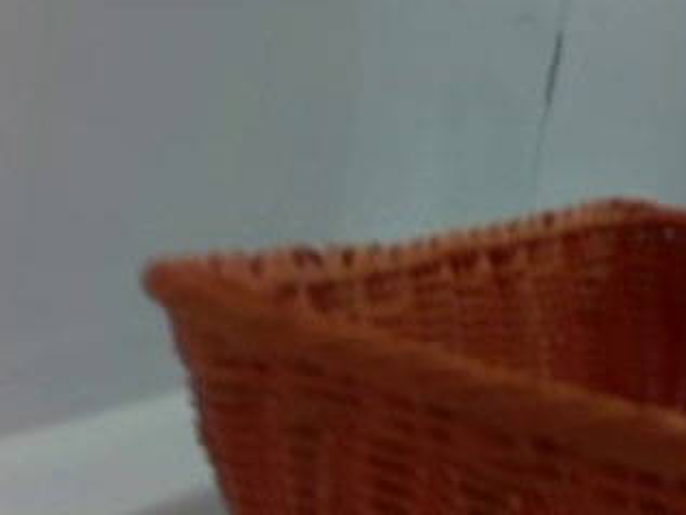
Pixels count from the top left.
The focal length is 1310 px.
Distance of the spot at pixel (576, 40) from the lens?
77.1 cm
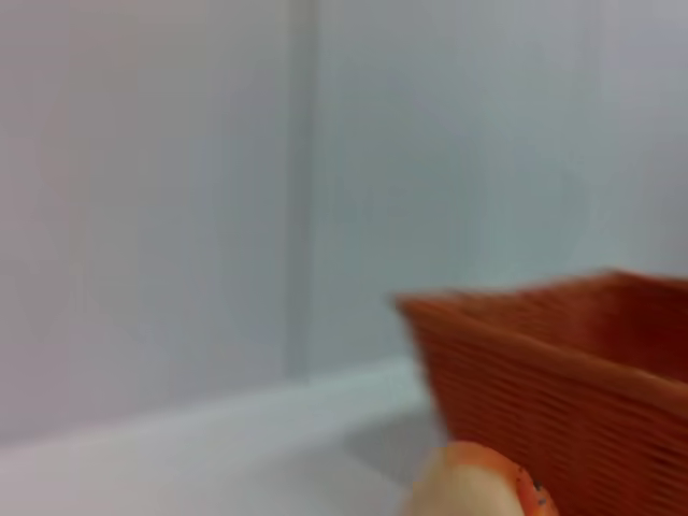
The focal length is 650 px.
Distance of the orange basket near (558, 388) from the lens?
36.2 cm
